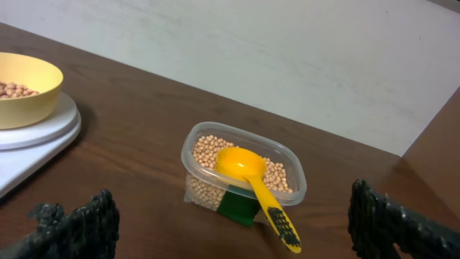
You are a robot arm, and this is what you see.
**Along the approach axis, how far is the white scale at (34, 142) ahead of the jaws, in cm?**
I'd say 15.9 centimetres.

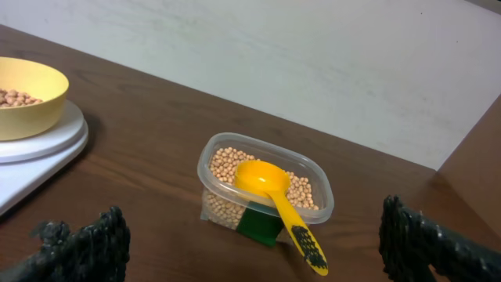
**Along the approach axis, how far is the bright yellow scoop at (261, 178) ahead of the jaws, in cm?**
I'd say 18.5 centimetres.

